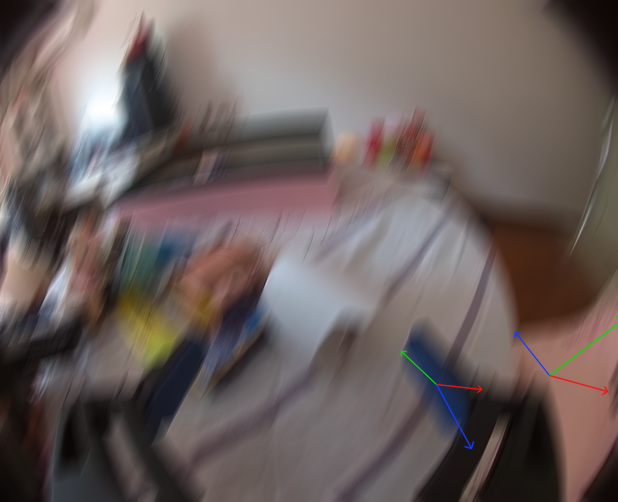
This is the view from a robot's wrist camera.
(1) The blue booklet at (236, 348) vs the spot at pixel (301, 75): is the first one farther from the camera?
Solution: nope
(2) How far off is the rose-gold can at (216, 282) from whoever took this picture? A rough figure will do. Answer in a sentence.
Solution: In camera coordinates, the rose-gold can at (216, 282) has a depth of 5 inches.
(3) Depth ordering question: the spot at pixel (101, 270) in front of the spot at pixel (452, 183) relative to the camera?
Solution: yep
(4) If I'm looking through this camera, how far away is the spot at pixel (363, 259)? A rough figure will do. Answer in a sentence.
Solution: In camera coordinates, the spot at pixel (363, 259) has a depth of 7 inches.
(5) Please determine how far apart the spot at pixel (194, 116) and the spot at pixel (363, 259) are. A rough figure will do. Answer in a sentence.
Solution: Going straight from the spot at pixel (194, 116) to the spot at pixel (363, 259) covers 59 inches.
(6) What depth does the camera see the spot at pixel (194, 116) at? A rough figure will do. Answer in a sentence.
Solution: The camera's distance to the spot at pixel (194, 116) comes out to 45 inches.
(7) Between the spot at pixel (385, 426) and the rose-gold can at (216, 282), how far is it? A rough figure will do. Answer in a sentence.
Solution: The spot at pixel (385, 426) lies at a distance from the rose-gold can at (216, 282) of about 5 inches.
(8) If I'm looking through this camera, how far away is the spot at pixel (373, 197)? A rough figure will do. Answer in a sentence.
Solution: Measured from the camera, the spot at pixel (373, 197) is 10 inches away.
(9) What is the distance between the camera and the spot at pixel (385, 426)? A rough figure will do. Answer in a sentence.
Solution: In camera coordinates, the spot at pixel (385, 426) has a depth of 4 inches.
